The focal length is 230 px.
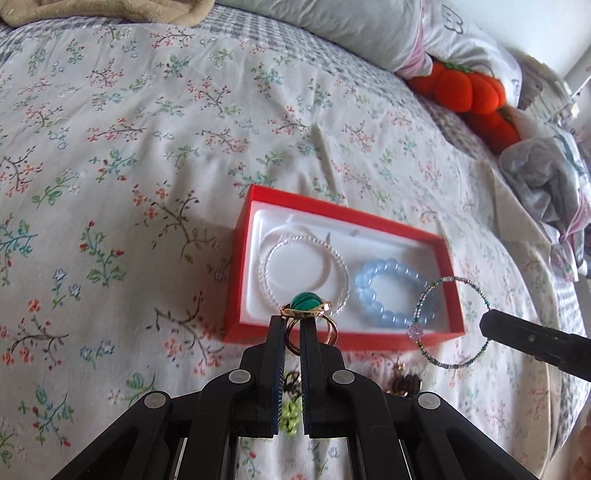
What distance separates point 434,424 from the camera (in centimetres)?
5.5

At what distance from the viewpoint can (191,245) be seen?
0.624 ft

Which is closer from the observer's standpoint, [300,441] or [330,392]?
[330,392]

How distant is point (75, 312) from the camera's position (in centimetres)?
13.0

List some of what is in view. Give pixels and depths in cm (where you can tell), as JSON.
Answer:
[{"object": "thin green-and-clear beaded bangle", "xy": [432, 291]}, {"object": "clear beaded bracelet", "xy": [341, 264]}, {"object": "green stone", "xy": [306, 301], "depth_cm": 12.4}, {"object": "red box", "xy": [240, 258], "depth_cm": 14.9}, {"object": "pale blue bead bracelet", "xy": [369, 291]}]

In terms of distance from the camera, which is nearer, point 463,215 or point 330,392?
point 330,392

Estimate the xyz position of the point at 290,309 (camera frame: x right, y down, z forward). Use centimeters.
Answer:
(-0.3, 2.8, 12.0)

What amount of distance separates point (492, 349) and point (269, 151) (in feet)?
1.246

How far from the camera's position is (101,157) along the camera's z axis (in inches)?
7.28

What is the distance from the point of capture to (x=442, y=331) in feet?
0.632

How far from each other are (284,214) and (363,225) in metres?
0.064

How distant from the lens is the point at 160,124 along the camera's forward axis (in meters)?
0.235

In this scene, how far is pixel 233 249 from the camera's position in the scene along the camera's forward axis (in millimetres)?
193

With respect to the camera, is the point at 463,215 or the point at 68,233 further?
the point at 463,215

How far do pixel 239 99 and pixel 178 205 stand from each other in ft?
0.664

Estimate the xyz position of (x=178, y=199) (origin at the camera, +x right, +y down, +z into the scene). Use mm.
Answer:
(-94, -39, 202)

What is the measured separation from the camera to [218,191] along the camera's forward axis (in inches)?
8.76

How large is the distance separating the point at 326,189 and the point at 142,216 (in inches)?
7.05
